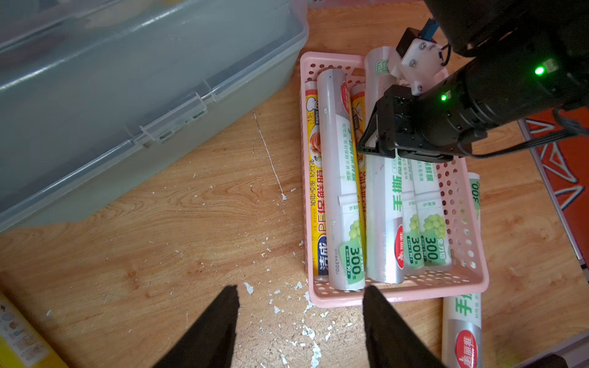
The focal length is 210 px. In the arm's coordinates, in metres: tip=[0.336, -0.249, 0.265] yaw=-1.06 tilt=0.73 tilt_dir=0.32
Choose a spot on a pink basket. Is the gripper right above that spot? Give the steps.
Pink basket: pixel (398, 294)
Going straight down, the gripper lands at: (273, 251)
Gap right in the picture ≈ 0.155 m
Gap up in the picture ≈ -0.045 m
Picture right, in the arm's axes = (cos(yaw), sin(yaw)) = (cos(-1.06), sin(-1.06)) = (0.489, -0.872)
Picture up, in the arm's axes = (-sin(yaw), cos(yaw)) = (0.872, 0.489)
Move = gap right × picture right + gap up × picture up = 0.155 × (0.489, -0.872) + (-0.045) × (0.872, 0.489) = (0.037, -0.157) m
Target = tip + move = (0.336, -0.249) + (0.037, -0.157) = (0.373, -0.406) m
Length of the move = √(0.037² + (-0.157)²) = 0.161 m
Lined up (within 0.02 m)? 0.161 ≥ 0.02, so no
